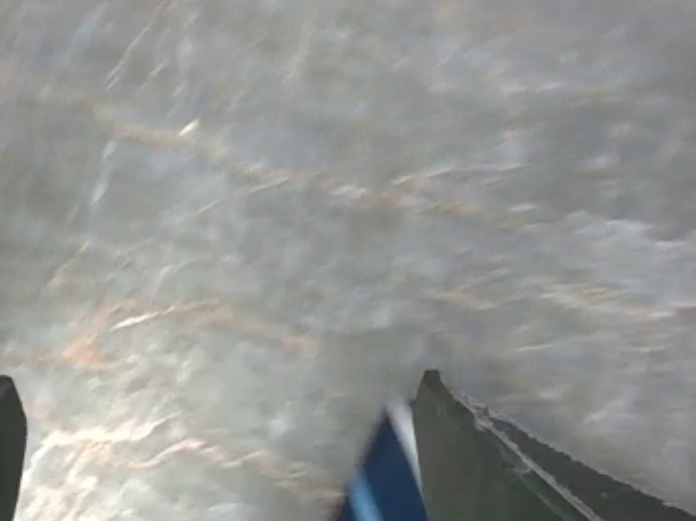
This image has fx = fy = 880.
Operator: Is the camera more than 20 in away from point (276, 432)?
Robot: No
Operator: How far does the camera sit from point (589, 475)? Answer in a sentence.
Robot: Measured from the camera, point (589, 475) is 4.2 in away.
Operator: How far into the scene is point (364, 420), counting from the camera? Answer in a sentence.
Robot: Point (364, 420) has a depth from the camera of 9.9 in.
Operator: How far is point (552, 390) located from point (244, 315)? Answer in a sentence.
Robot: The actual distance between point (552, 390) and point (244, 315) is close to 3.5 in.
